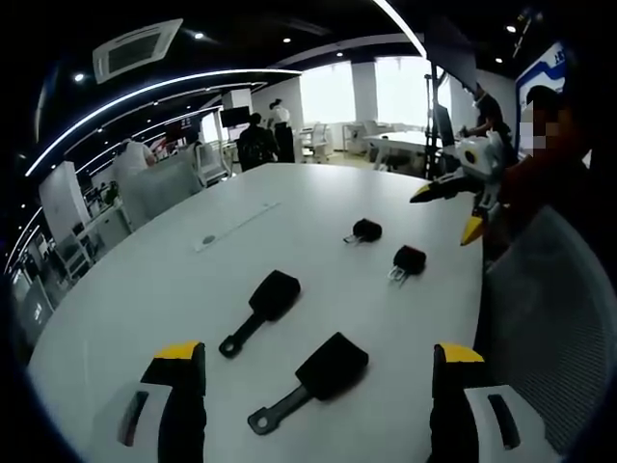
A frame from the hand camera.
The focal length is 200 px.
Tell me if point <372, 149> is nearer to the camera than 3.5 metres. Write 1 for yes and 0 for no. 1
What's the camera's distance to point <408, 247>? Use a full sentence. The distance from the camera to point <408, 247> is 0.34 metres.
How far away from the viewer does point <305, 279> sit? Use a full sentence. Seen from the camera, point <305, 279> lies at a depth of 0.35 metres.
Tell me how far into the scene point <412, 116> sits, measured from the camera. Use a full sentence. Relative to the camera, point <412, 116> sits at a depth of 3.03 metres.
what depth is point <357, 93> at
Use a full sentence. Measured from the camera, point <357, 93> is 3.40 metres away.
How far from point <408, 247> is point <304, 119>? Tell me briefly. Straight-line distance, point <304, 119> to point <408, 247>: 5.12 metres.
